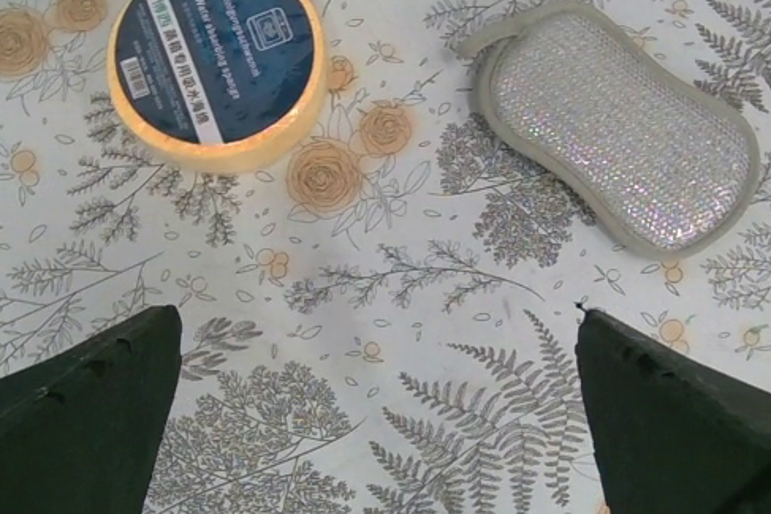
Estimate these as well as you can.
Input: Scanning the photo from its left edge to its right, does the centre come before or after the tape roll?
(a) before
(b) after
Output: (b) after
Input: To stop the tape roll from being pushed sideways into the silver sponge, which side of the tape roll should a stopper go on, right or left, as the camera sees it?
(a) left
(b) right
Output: (b) right
